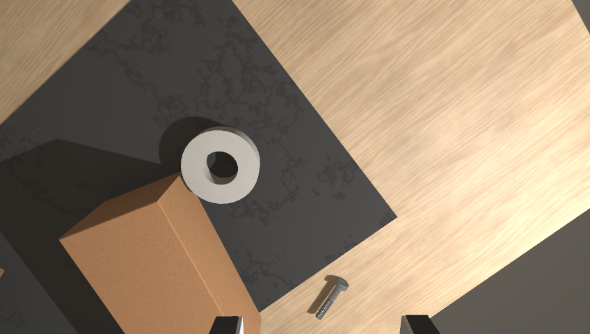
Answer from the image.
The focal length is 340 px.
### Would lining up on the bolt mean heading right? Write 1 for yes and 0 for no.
1

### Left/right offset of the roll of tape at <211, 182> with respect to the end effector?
I'd say 8.5cm left.

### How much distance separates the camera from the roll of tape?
Estimated at 30.7cm.

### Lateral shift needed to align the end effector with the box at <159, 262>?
It's 11.8cm left.

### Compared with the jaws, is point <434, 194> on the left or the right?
Right, that's it.

